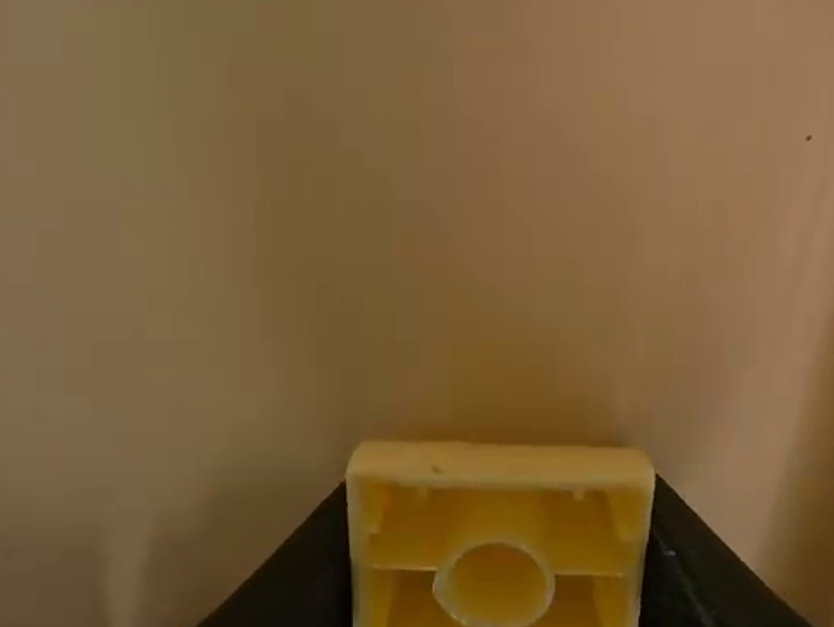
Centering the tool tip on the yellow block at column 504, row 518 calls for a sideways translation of 0.1cm right.
